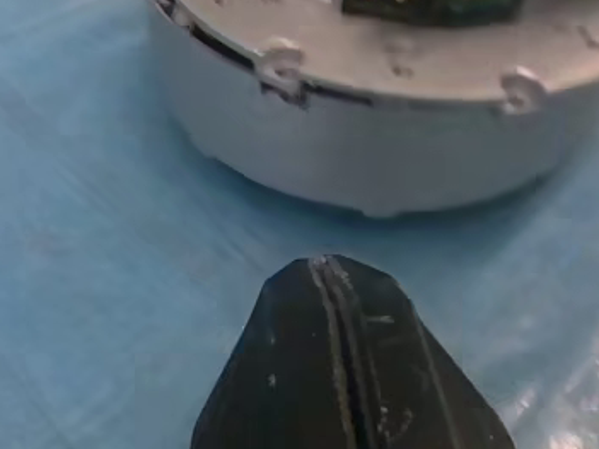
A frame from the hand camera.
[INFO] the motor housing at column 364, row 159 distance from the spot at pixel column 12, row 46 (centimeters): 10
[INFO] the motor housing at column 364, row 159 depth (centimeters): 11
[INFO] the spot at pixel column 478, row 219 vs the spot at pixel column 294, row 67 closest: spot at pixel column 294, row 67
[INFO] camera-nearest of the spot at pixel column 410, row 7 and the spot at pixel column 16, row 106: spot at pixel column 410, row 7
